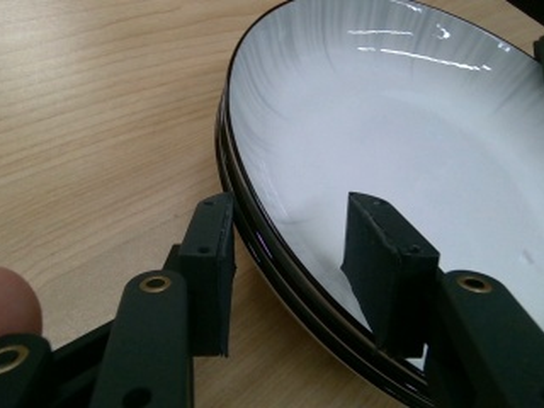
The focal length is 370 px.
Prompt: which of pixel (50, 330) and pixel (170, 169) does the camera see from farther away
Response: pixel (170, 169)

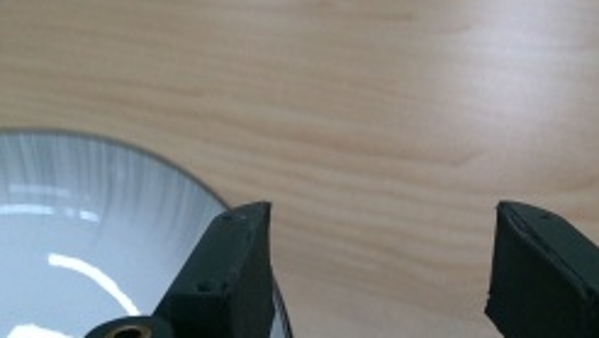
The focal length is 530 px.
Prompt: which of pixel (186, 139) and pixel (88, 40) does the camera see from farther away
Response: pixel (88, 40)

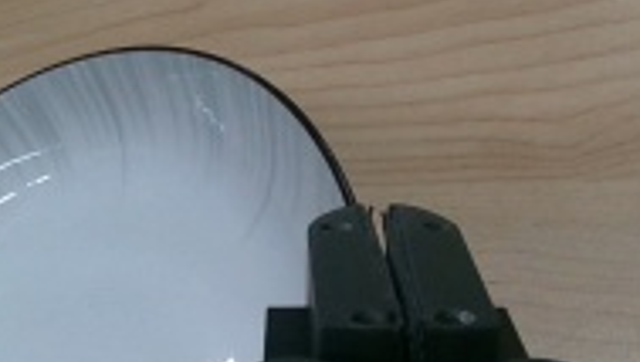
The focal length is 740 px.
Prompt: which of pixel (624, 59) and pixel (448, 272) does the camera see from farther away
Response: pixel (624, 59)

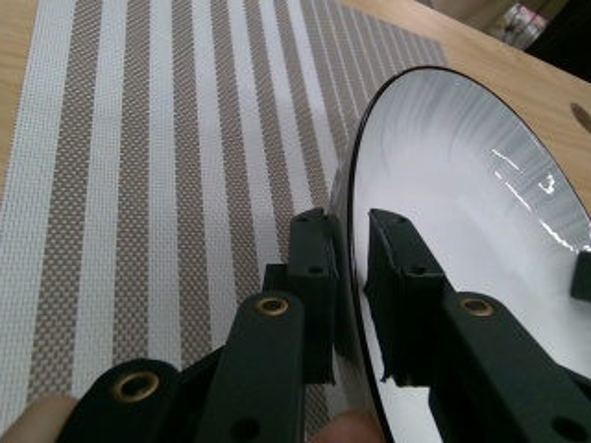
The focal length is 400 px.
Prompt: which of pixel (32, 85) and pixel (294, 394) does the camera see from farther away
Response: pixel (32, 85)

